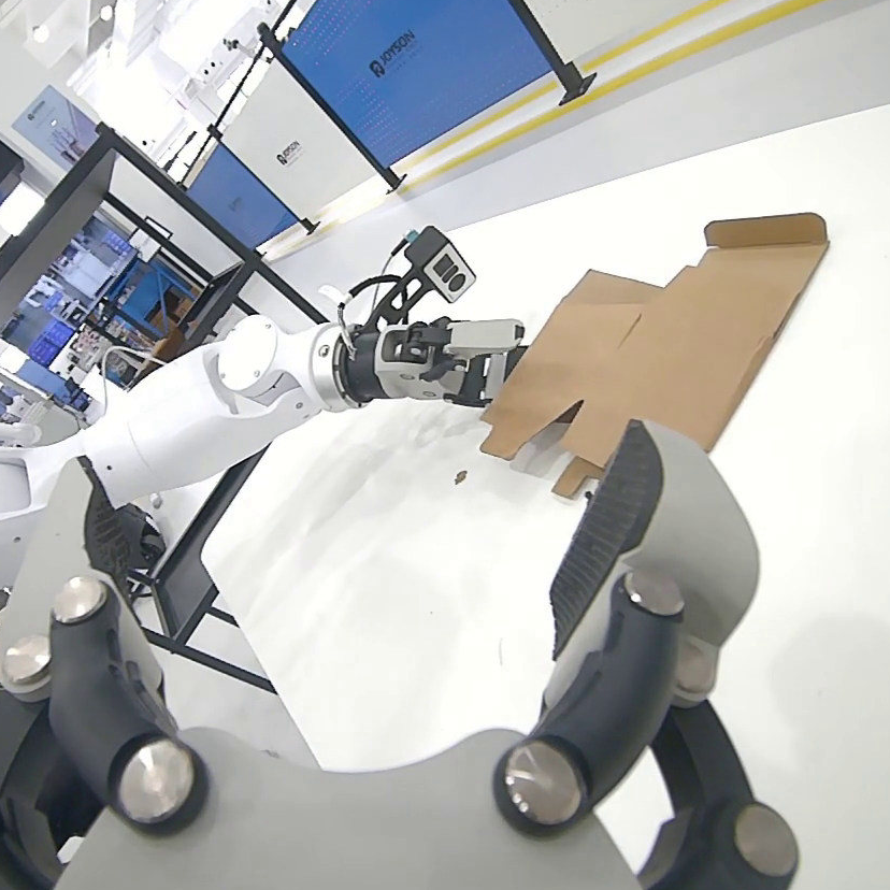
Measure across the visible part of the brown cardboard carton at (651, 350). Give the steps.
Actual size ≈ 22.7 cm
Edge pixels: (556, 491), (740, 220)
Apparent size = √((740 - 556)² + (491 - 220)²) = 328 px
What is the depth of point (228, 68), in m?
4.242
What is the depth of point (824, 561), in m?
0.228
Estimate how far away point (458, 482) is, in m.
0.439
